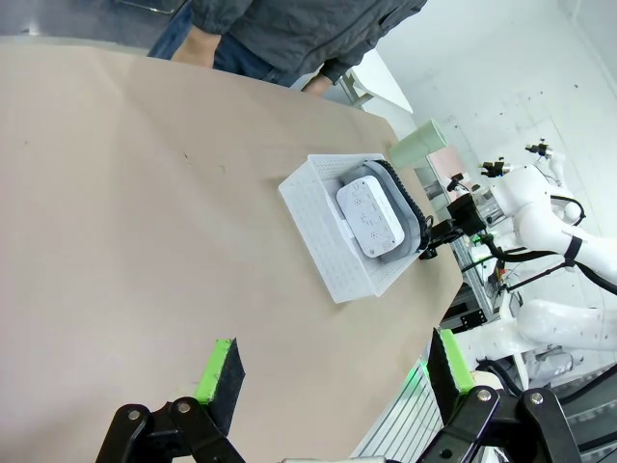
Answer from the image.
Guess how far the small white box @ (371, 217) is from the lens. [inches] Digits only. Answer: 23.3
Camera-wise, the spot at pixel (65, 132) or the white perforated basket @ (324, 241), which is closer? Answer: spot at pixel (65, 132)
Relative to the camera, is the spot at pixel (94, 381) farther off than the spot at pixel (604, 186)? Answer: No.
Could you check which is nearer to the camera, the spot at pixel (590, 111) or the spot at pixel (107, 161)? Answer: spot at pixel (107, 161)
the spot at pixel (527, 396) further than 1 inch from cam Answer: Yes.
